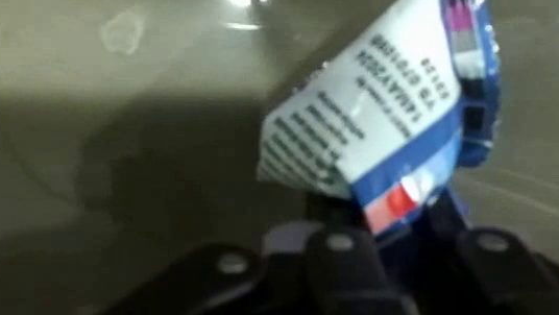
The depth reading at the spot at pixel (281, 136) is 0.146 m.
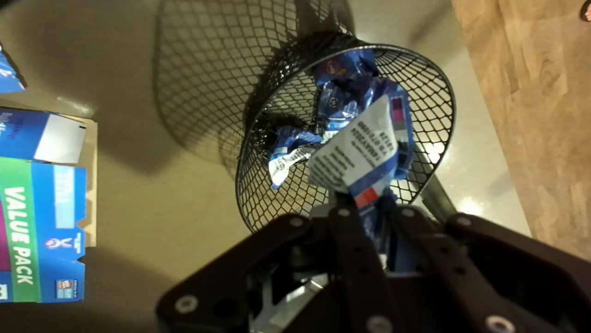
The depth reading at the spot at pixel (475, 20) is 1.267 m.
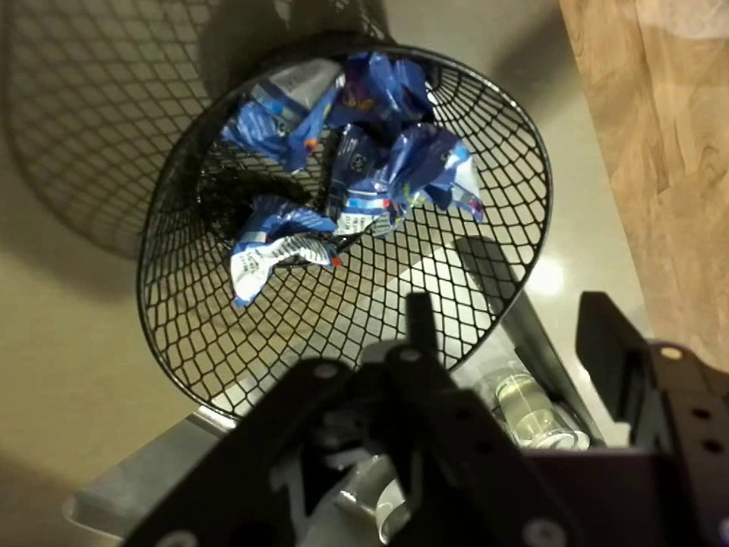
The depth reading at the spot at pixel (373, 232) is 0.353 m.
